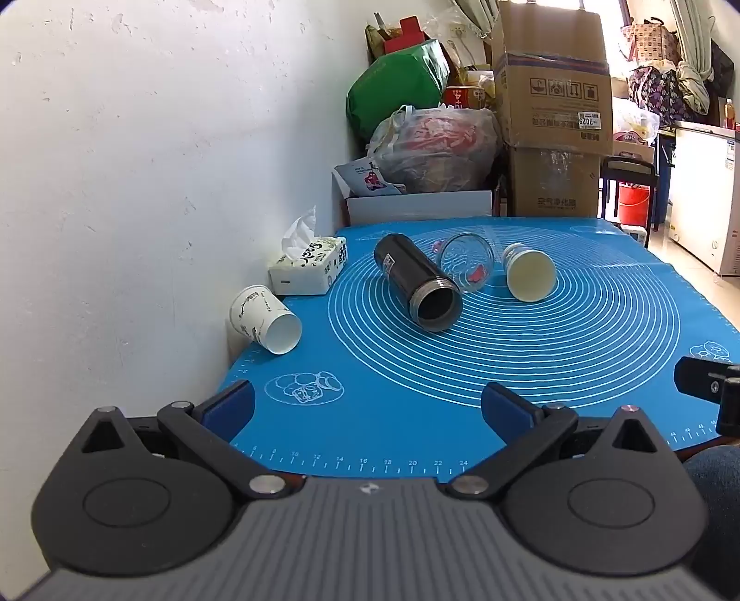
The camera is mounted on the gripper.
depth at the point at column 190, row 223: 33 cm
proximity winner the point at column 385, row 199 vs the point at column 231, row 193: the point at column 231, row 193
viewer distance to the cream paper cup @ column 527, row 272: 40 cm
the tissue pack @ column 310, row 270 distance to camera: 48 cm
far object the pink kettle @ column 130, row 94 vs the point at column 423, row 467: not in the image
